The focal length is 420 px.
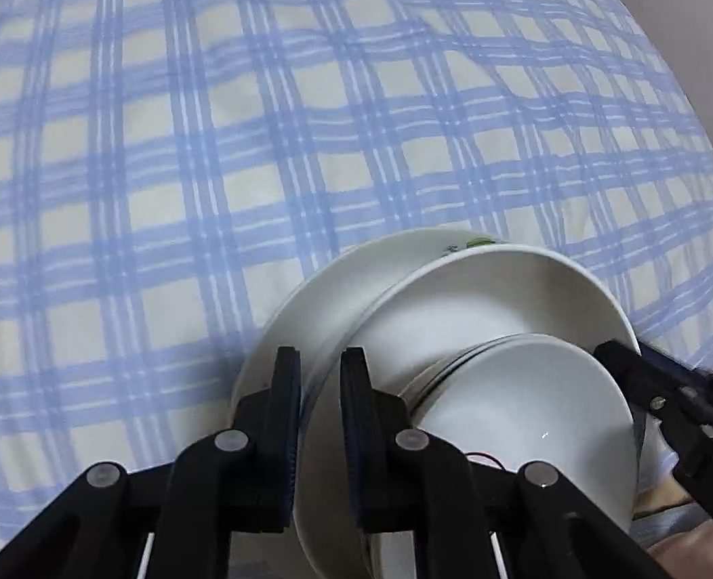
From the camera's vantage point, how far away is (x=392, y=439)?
0.083m

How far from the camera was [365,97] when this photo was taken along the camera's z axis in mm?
221

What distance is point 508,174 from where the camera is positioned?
0.234 metres

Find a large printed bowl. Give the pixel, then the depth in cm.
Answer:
[491,300], 16.4 cm

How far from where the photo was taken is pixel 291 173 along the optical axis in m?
0.205

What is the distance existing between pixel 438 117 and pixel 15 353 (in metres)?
0.265

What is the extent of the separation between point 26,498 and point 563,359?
0.248 metres

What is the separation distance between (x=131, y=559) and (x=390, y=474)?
5.4cm

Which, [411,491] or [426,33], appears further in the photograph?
[426,33]

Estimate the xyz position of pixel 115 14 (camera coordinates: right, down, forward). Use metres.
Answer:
(-0.158, -0.181, 0.198)

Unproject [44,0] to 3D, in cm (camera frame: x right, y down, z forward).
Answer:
(-22.9, -21.2, 18.7)

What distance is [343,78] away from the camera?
0.720 feet

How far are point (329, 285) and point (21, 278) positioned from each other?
155 millimetres

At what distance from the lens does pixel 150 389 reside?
16.9 centimetres

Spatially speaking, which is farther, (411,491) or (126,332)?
(126,332)

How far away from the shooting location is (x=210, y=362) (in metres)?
0.179

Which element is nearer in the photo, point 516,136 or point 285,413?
point 285,413

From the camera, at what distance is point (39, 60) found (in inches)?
7.07
